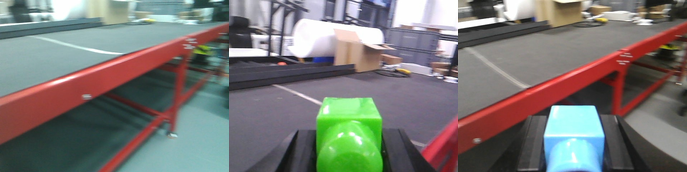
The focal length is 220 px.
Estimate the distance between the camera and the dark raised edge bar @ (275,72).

Approximately 124.1 centimeters.

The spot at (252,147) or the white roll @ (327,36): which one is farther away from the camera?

The white roll @ (327,36).

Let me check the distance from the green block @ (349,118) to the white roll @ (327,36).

Approximately 199.4 centimeters.

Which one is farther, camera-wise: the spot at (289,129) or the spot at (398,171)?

The spot at (289,129).

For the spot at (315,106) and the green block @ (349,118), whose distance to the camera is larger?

The spot at (315,106).

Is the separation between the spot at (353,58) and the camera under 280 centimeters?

Yes.

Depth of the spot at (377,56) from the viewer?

Approximately 208.0 centimeters.

